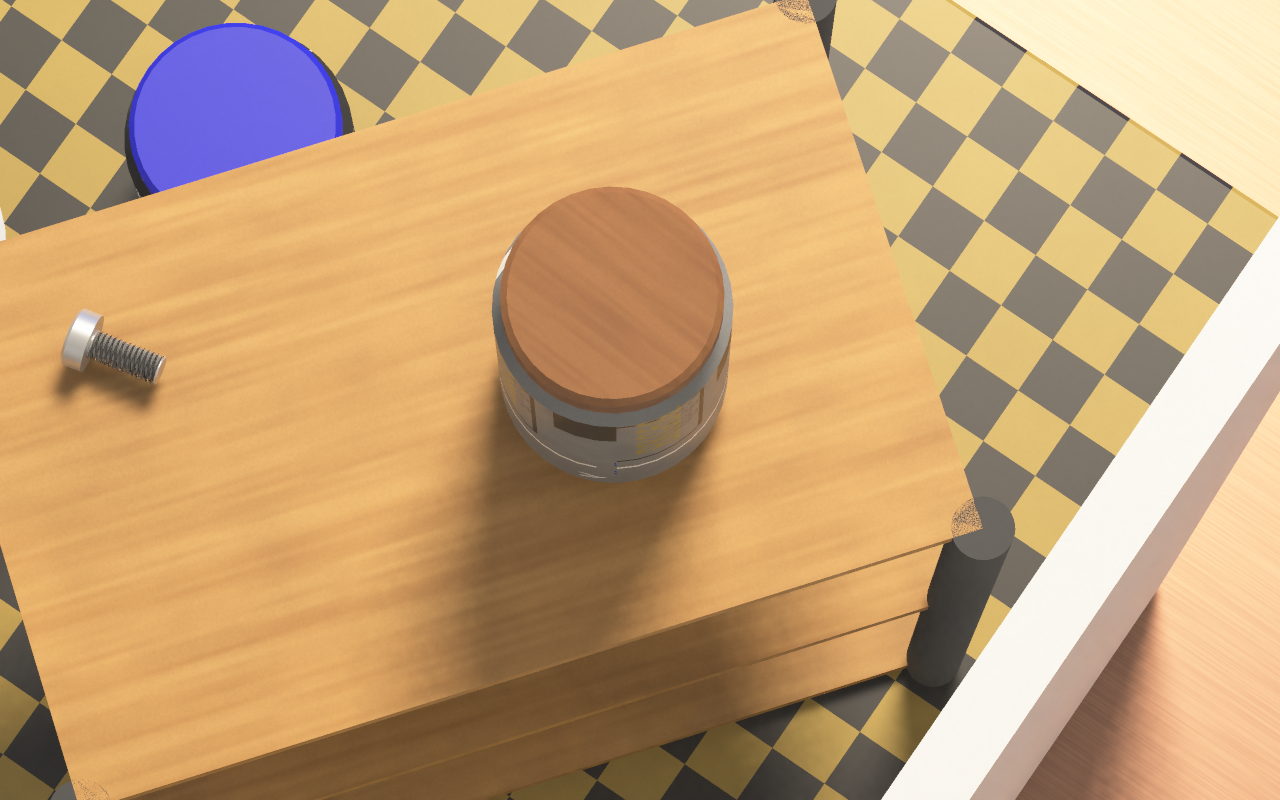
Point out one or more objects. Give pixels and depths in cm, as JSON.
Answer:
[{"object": "jar", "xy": [613, 334], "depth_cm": 168.9}]

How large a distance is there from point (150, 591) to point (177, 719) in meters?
0.04

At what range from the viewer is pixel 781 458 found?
181.2 centimetres

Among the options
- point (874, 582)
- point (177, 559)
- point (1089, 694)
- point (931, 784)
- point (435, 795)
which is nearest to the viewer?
point (931, 784)

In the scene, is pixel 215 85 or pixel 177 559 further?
pixel 215 85

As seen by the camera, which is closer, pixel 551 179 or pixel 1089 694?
pixel 551 179

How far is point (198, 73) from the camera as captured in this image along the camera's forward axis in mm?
2035

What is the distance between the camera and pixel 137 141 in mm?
2031

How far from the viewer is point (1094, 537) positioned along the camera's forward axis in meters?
1.60

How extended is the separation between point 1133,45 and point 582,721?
1.04m

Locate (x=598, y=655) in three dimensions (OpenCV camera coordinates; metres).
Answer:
(-0.014, 0.087, 1.954)

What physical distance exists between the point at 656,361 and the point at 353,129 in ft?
1.28

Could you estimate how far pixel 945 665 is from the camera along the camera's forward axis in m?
2.06

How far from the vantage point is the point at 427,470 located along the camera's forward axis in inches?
71.32

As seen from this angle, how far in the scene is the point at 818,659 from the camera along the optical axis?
6.915 feet

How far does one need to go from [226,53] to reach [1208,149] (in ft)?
3.64

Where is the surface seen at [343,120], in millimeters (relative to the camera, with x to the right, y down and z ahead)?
(-105, -99, 2050)

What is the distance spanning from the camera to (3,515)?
1.81 m
